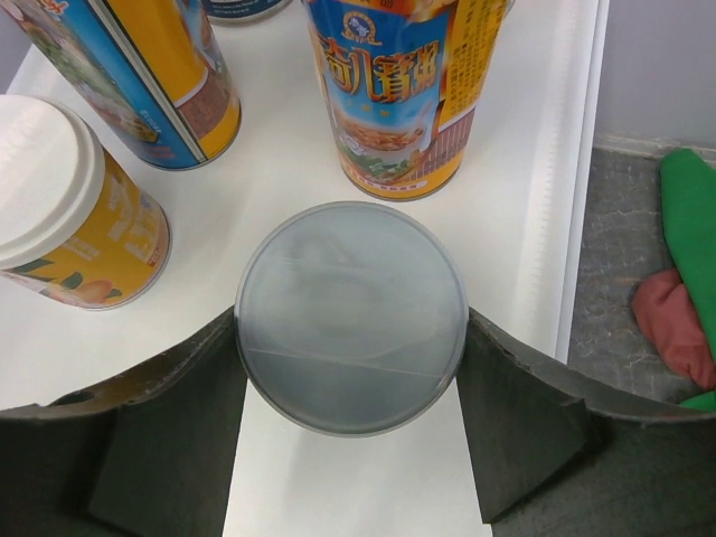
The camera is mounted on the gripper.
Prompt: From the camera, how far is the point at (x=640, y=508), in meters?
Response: Roughly 0.054 meters

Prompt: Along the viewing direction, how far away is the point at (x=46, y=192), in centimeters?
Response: Roughly 14.3 centimeters

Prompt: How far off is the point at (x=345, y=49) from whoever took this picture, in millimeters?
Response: Roughly 128 millimeters

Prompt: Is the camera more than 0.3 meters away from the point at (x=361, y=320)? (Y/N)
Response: N

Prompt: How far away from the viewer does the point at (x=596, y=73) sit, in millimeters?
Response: Roughly 222 millimeters

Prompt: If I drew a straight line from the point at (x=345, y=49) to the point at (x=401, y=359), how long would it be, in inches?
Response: Roughly 3.6 inches

